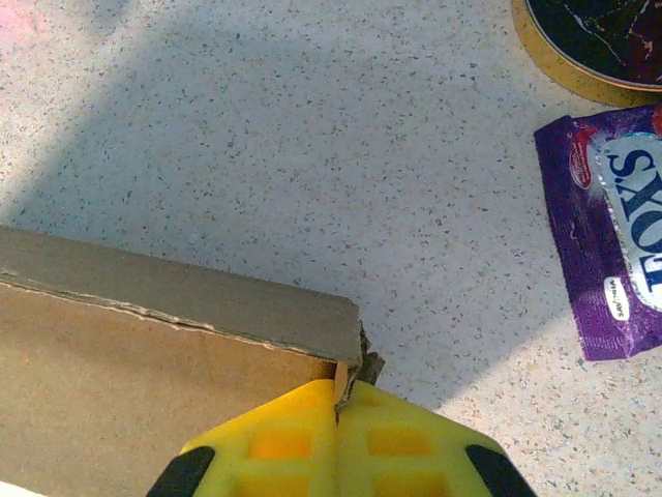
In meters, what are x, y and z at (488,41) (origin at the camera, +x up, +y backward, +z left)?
(0.137, -0.261, -0.102)

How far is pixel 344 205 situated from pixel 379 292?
6.1 centimetres

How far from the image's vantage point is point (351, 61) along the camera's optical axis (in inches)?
10.94

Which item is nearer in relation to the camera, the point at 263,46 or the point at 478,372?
the point at 478,372

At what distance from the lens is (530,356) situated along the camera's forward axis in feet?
0.76

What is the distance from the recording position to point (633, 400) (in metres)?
0.22

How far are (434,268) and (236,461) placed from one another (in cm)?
20.4

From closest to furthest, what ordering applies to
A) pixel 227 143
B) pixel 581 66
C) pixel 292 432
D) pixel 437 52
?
pixel 292 432, pixel 581 66, pixel 437 52, pixel 227 143

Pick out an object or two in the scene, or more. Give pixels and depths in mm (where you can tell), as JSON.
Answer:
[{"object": "box", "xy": [134, 363]}, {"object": "gold-rimmed dark disc", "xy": [590, 41], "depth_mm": 229}]

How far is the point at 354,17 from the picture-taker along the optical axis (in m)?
0.28

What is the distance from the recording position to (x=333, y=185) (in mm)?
268

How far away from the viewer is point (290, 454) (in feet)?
0.22

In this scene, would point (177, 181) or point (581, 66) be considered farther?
point (177, 181)

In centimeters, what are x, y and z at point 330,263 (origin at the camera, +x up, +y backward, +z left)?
(-0.7, -26.2, 0.1)

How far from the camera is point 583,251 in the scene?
22.4 cm

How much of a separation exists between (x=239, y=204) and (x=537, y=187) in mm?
192

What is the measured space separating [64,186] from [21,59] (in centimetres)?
12.6

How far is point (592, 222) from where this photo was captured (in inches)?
8.65
